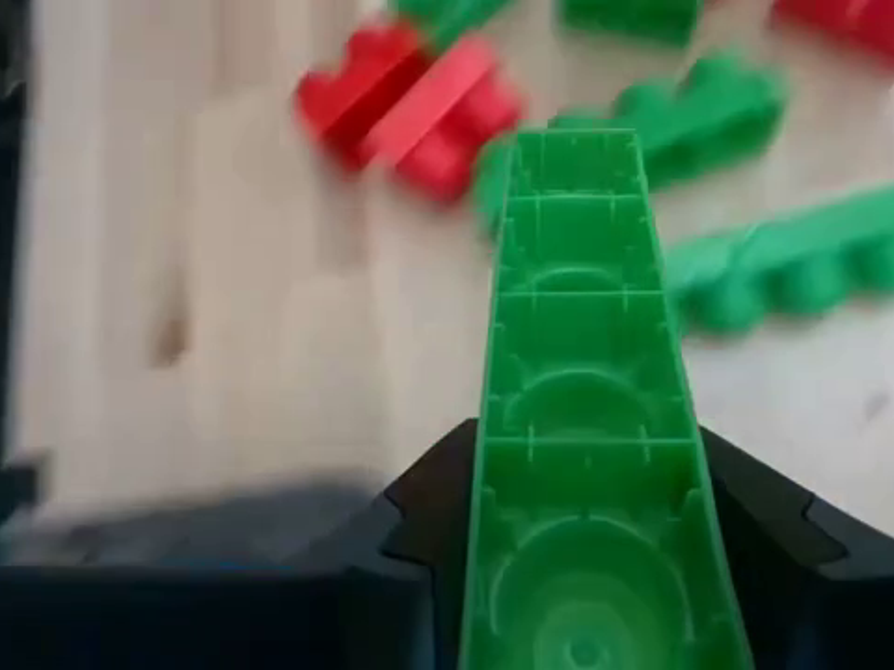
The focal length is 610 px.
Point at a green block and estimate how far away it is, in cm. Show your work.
Location: (842, 248)
Edges: (798, 212), (825, 309)
Span in pixels = sqrt((825 - 798)^2 + (309 - 212)^2) = 101 px
Real span ≈ 3.7 cm
Depth = focal length * real span / span in pixels = 610 * 3.7 / 101 = 22.3 cm
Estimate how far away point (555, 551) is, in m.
0.08
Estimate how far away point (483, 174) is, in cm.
25.4
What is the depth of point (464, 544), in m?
0.07
